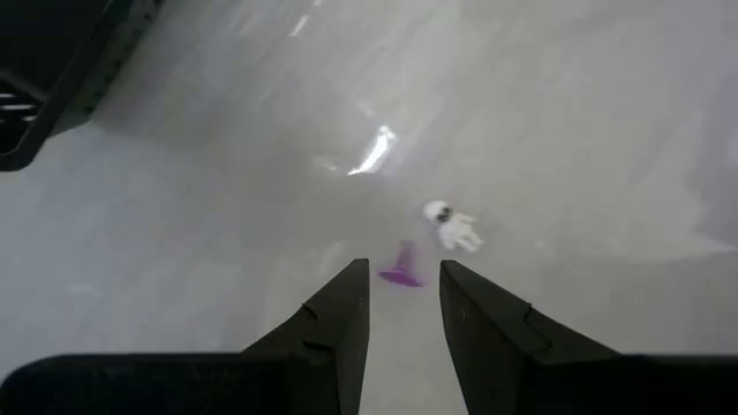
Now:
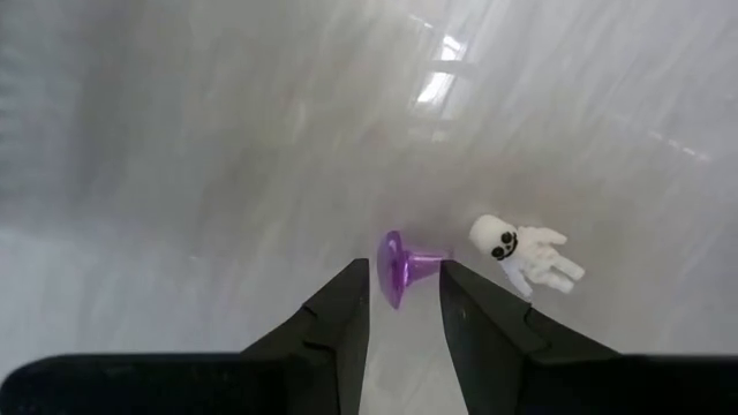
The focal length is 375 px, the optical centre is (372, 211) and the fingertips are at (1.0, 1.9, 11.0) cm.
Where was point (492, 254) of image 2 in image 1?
[437, 218]
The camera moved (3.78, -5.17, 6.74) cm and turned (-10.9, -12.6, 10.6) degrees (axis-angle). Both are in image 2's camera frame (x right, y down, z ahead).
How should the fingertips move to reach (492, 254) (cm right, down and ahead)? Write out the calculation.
Match in image 1: (437, 218)
Lens distortion: small
With the camera's turn undone = (437, 218) rotated by (10.9, 12.6, -10.6) degrees = (522, 123)
Shift in y = 123 − 254 = -131 px
Pixels from centre = 123 − 211 = -88 px
Depth = (focal length × move down − pixels from centre × move ahead) ÷ shift = (375 × (-5.17) − (-88) × 6.74) ÷ (-131) = (-1938.75 − (-593.12)) ÷ (-131) = -1345.63 ÷ (-131) = 10.3 cm
Right of the camera = (x − centre x) × depth ÷ focal length = (492 − 372) × 10.3 ÷ 375 = 3.3 cm
Down from the camera = (y − centre y) × depth ÷ focal length = (254 − 211) × 10.3 ÷ 375 = 1.2 cm
From the fingertips = (right, down, depth) − fingertips = (3.3, 1.2, 10.3) − (1.0, 1.9, 11.0) = (2.3, -0.7, -0.7) cm
Is that point where the fingertips would close? maybe
